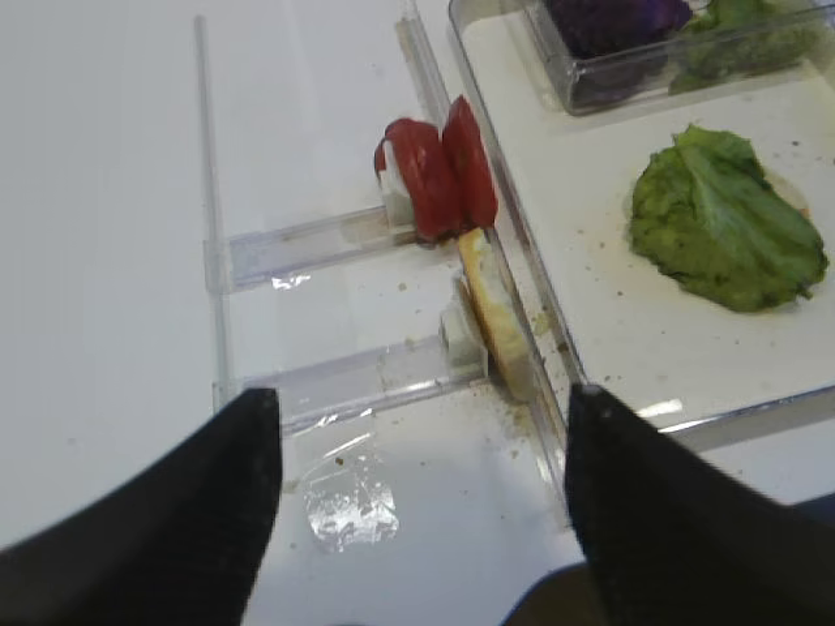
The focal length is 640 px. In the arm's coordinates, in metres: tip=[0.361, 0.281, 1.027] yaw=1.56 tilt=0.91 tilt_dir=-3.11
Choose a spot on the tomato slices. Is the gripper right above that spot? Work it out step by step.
Tomato slices: at (439, 176)
Spot straight below the gripper: (446, 574)
Gap right in the image ~ 0.004 m
Gap up in the image ~ 0.204 m
Image right, in the arm's axes = (cos(yaw), sin(yaw)) = (cos(1.56), sin(1.56)) = (0.011, 1.000)
Image up, in the arm's axes = (-sin(yaw), cos(yaw)) = (-1.000, 0.011)
Move = gap right * image right + gap up * image up = 0.004 * (0.011, 1.000) + 0.204 * (-1.000, 0.011) = (-0.204, 0.006) m
New position = tip + move = (0.361, 0.281) + (-0.204, 0.006) = (0.157, 0.287) m
Distance to move = sqrt((-0.204)**2 + 0.006**2) = 0.204 m
Lined up (within 0.02 m)? 0.204 >= 0.02, so no
